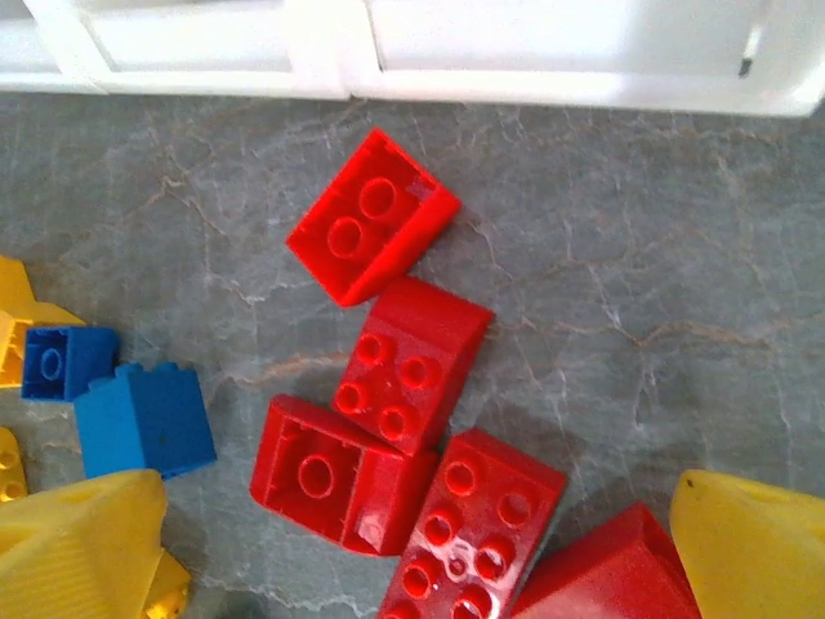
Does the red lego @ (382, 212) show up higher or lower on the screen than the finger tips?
Higher

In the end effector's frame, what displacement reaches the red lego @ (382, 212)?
Left 1.1 cm, then up 3.0 cm, then forward 8.4 cm

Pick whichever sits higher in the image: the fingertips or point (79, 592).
The fingertips

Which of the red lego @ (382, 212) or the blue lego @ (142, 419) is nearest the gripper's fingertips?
The red lego

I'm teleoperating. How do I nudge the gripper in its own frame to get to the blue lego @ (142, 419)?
Left 9.8 cm, then down 4.2 cm, then forward 7.4 cm

